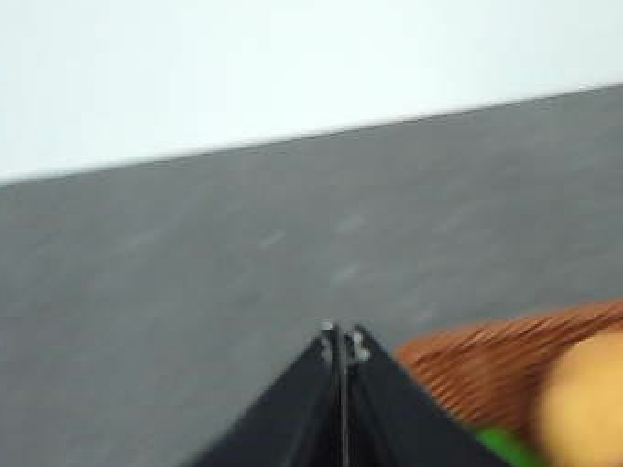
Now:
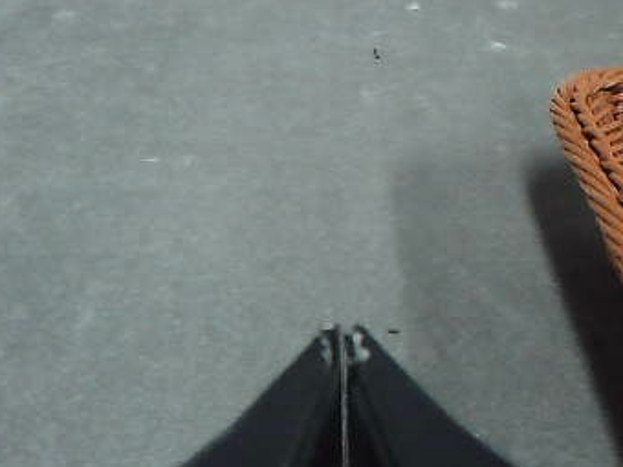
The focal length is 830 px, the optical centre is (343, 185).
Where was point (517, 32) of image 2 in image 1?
[360, 255]
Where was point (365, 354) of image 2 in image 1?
on the gripper
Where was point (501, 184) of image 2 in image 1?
hidden
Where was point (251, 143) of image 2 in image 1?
[156, 423]
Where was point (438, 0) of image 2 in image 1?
[292, 230]
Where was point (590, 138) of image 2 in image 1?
hidden
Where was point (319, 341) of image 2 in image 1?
on the gripper
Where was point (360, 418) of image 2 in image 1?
on the gripper
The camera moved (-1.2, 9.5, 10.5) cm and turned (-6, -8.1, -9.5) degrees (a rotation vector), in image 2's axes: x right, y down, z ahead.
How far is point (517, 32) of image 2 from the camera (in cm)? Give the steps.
In image 1: (360, 255)
Lens distortion: small
With the camera's turn undone = (360, 255) rotated by (6, 8.1, 9.5) degrees = (473, 180)
Parallax in y = 180 - 32 = 148 px
Pixels from centre = 180 - 185 = -5 px
Depth = (focal length × move down - pixels from centre × move ahead) / parallax = (830 × 9.5 - (-5) × 10.5) / 148 = (7885 - (-52.5)) / 148 = 7937.5 / 148 = 53.6 cm
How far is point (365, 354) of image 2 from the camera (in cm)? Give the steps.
In image 1: it moves with the camera, so can't triangulate
Depth by eye ≈ 12.0 cm
